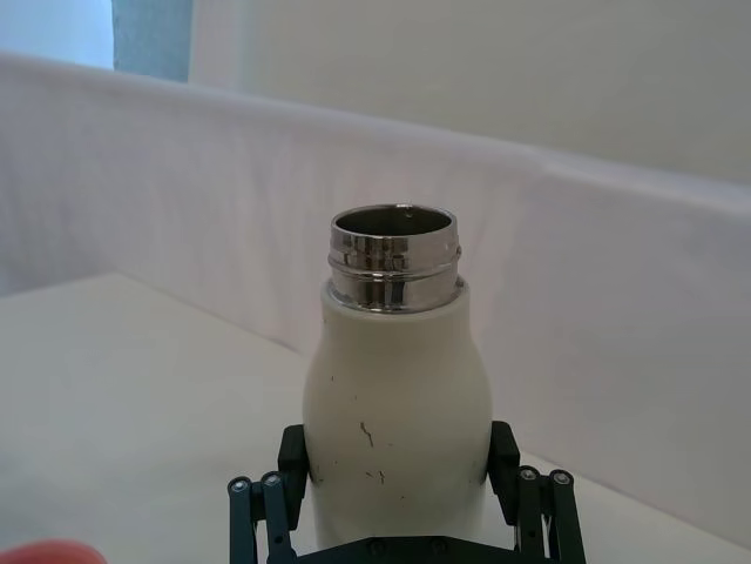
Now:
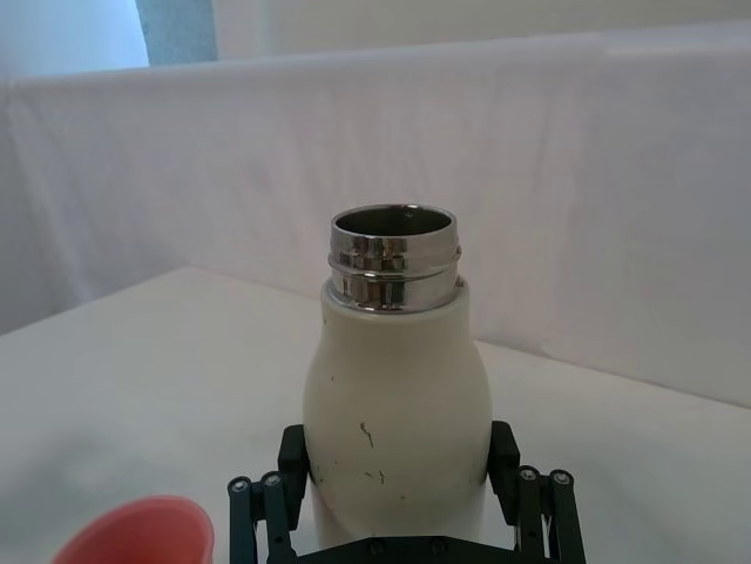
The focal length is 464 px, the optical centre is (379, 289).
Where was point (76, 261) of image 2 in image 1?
out of view
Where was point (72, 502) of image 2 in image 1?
out of view
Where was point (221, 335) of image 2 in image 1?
[148, 355]
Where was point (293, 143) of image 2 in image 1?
[254, 179]
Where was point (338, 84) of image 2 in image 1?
[306, 133]
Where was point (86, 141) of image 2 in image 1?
[35, 130]
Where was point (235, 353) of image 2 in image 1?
[160, 377]
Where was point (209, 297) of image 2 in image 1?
[141, 312]
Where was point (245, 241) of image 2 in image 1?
[189, 262]
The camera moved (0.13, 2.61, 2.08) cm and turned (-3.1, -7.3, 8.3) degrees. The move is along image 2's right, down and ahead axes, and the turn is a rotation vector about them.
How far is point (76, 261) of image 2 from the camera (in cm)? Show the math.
In image 1: out of view, so can't triangulate
Depth by eye ≈ 94.8 cm
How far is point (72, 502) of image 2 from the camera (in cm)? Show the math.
In image 1: out of view, so can't triangulate
Depth by eye ≈ 33.0 cm
